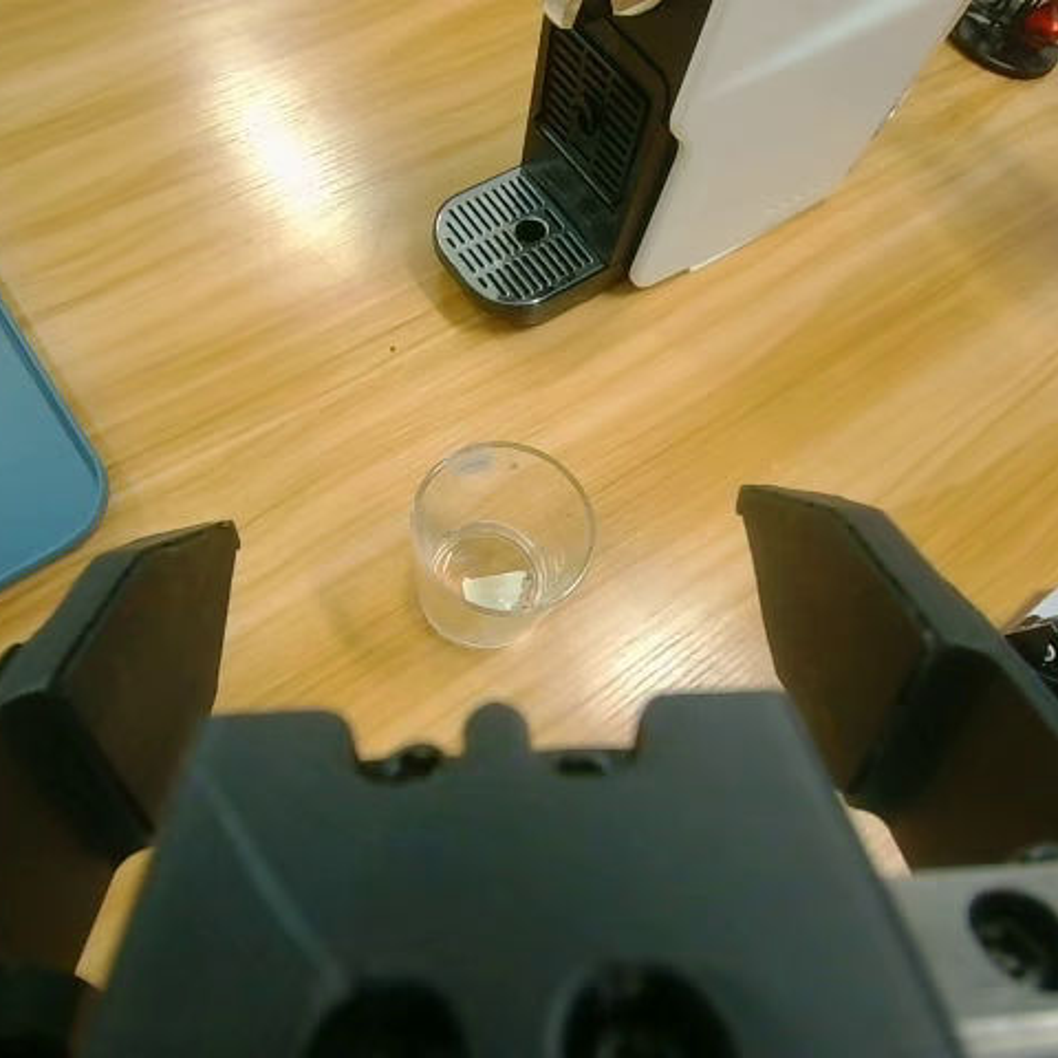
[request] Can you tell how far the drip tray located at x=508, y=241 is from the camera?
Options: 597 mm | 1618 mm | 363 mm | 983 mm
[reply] 363 mm
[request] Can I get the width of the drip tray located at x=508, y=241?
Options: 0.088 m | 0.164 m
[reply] 0.088 m
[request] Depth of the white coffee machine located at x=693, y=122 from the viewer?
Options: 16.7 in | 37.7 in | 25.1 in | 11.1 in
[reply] 11.1 in
